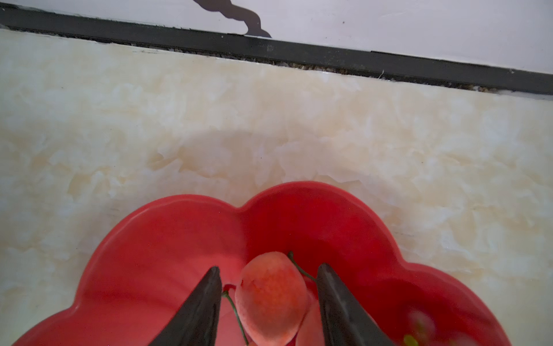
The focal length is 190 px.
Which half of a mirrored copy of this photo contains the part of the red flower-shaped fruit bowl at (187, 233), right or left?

right

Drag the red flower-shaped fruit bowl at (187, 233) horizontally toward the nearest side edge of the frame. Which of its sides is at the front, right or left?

left

